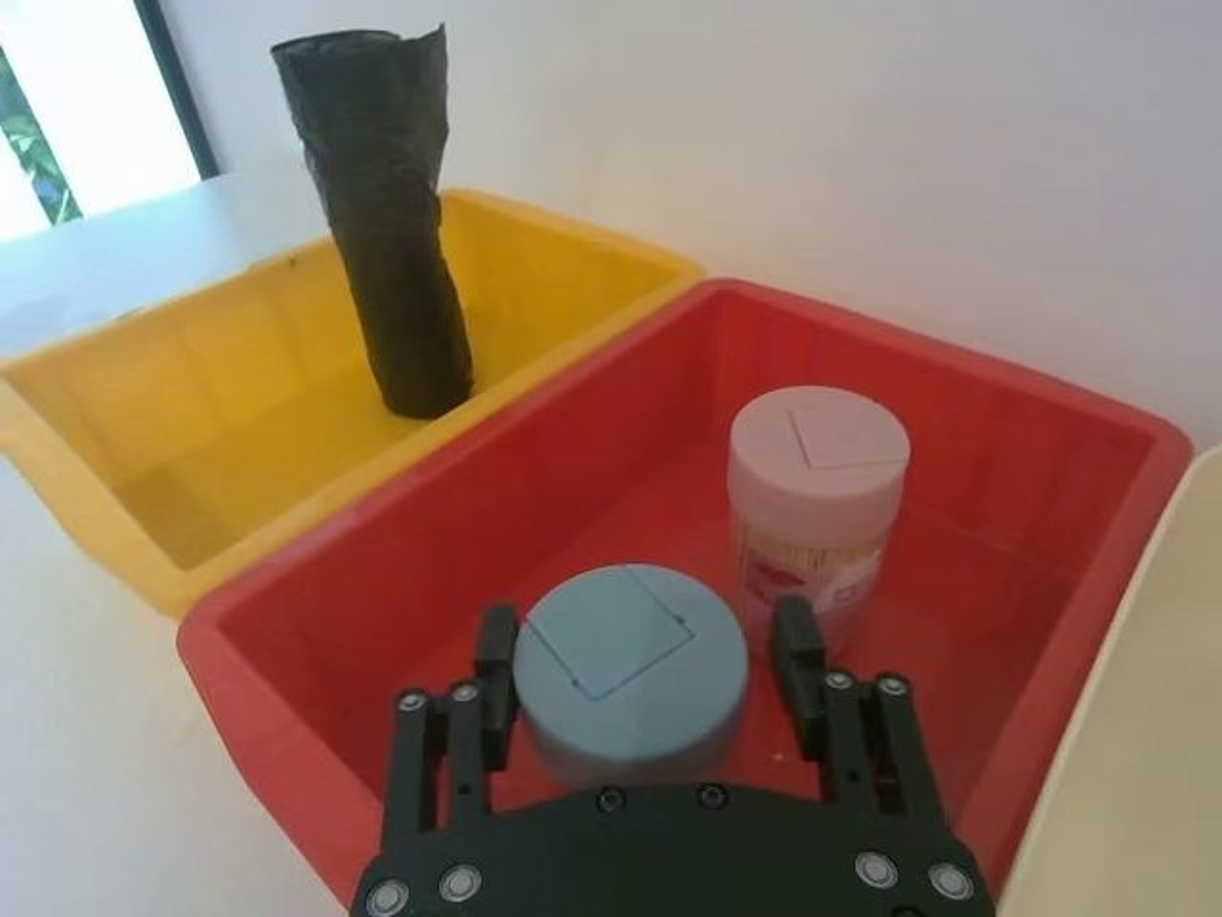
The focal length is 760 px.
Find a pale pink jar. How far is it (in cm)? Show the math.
Position in the image: (816, 453)
Endpoints: (736, 520), (892, 520)
Size in the image = 892 - 736 = 156 px
Physical size ≈ 4.3 cm
Depth = focal length × physical size / size in the image = 760 × 4.3 / 156 = 20.9 cm
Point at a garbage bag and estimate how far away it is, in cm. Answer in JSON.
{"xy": [367, 90], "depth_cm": 26.6}
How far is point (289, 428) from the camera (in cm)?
36.1
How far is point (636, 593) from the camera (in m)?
0.166
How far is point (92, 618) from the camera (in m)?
0.283
